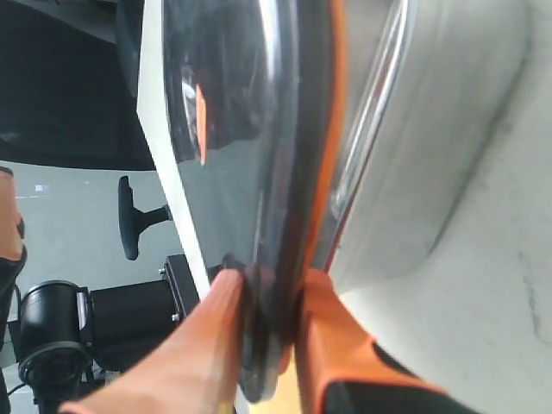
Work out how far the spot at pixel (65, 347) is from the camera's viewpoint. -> 45.8 centimetres
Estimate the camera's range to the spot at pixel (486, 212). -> 14.9 centimetres
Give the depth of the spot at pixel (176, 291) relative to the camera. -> 49.1 centimetres
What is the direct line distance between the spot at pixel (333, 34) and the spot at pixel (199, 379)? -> 6.1 centimetres
